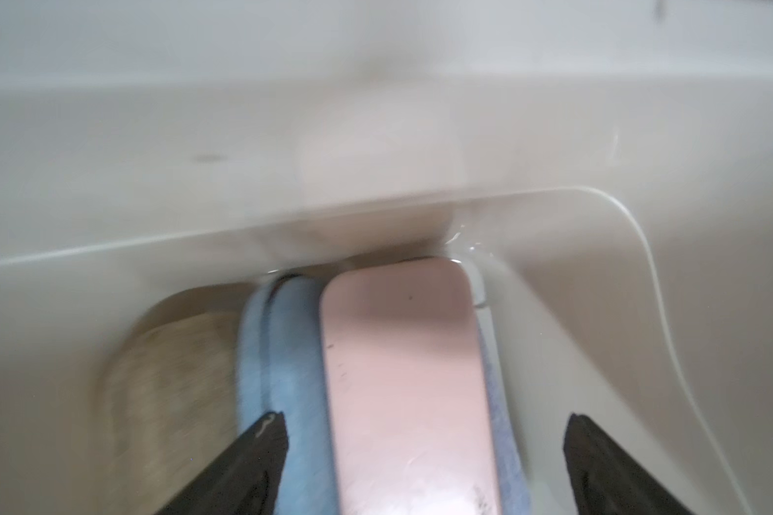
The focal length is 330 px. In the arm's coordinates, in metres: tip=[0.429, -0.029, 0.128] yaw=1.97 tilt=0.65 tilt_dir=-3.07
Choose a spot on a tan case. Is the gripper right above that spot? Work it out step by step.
Tan case: pixel (170, 369)
Going straight down, the gripper lands at: (407, 386)
Gap right in the picture ≈ -0.091 m
Gap up in the picture ≈ 0.009 m
Picture right, in the arm's axes = (cos(yaw), sin(yaw)) = (cos(1.97), sin(1.97)) = (-0.389, 0.921)
Picture up, in the arm's axes = (-sin(yaw), cos(yaw)) = (-0.921, -0.389)
Move = gap right · picture right + gap up · picture up = -0.091 · (-0.389, 0.921) + 0.009 · (-0.921, -0.389) = (0.027, -0.087) m
Goal = tip + move = (0.429, -0.029) + (0.027, -0.087) = (0.456, -0.116) m
Distance to move = √(0.027² + (-0.087)²) = 0.091 m
Lined up (within 0.02 m)? 0.091 ≥ 0.02, so no
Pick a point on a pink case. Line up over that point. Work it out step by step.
Pink case: pixel (406, 378)
Going straight down, the gripper lands at: (407, 386)
Gap right in the picture ≈ -0.001 m
Gap up in the picture ≈ 0.003 m
Picture right, in the arm's axes = (cos(yaw), sin(yaw)) = (cos(1.97), sin(1.97)) = (-0.389, 0.921)
Picture up, in the arm's axes = (-sin(yaw), cos(yaw)) = (-0.921, -0.389)
Move = gap right · picture right + gap up · picture up = -0.001 · (-0.389, 0.921) + 0.003 · (-0.921, -0.389) = (-0.002, -0.002) m
Goal = tip + move = (0.429, -0.029) + (-0.002, -0.002) = (0.427, -0.031) m
Distance to move = √((-0.002)² + (-0.002)²) = 0.003 m
Lined up before moving (within 0.02 m)? 0.003 < 0.02, so yes
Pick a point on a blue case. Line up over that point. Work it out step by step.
Blue case: pixel (284, 353)
Going straight down, the gripper lands at: (407, 386)
Gap right in the picture ≈ -0.049 m
Gap up in the picture ≈ 0.014 m
Picture right, in the arm's axes = (cos(yaw), sin(yaw)) = (cos(1.97), sin(1.97)) = (-0.389, 0.921)
Picture up, in the arm's axes = (-sin(yaw), cos(yaw)) = (-0.921, -0.389)
Move = gap right · picture right + gap up · picture up = -0.049 · (-0.389, 0.921) + 0.014 · (-0.921, -0.389) = (0.006, -0.051) m
Goal = tip + move = (0.429, -0.029) + (0.006, -0.051) = (0.435, -0.080) m
Distance to move = √(0.006² + (-0.051)²) = 0.051 m
Lined up before moving (within 0.02 m)? 0.051 ≥ 0.02, so no
